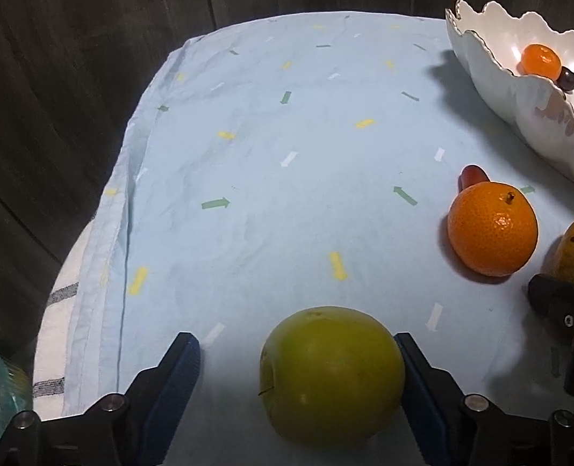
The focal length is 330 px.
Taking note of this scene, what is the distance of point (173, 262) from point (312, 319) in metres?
0.086

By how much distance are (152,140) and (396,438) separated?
22.5cm

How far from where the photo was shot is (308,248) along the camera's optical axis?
15.3cm

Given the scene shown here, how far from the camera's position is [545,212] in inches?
6.16

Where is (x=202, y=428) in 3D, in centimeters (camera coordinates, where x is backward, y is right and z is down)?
(-10.8, -3.3, 7.5)

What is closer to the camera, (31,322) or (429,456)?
(429,456)

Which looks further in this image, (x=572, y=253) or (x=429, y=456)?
(x=572, y=253)

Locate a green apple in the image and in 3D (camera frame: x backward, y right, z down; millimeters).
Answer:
[332, 374], at (-80, 12, 37)

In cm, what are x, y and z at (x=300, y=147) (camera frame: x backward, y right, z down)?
(-19.7, 0.8, -5.2)

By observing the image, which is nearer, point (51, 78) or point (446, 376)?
point (446, 376)

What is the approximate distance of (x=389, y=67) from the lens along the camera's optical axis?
0.855 feet

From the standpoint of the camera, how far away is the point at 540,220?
6.06 inches

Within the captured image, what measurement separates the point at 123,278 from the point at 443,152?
0.200m

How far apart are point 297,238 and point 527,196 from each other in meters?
0.147

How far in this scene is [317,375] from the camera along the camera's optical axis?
0.264ft

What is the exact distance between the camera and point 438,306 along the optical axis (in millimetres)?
131

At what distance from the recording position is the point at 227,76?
26.2 cm

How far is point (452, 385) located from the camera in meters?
0.077
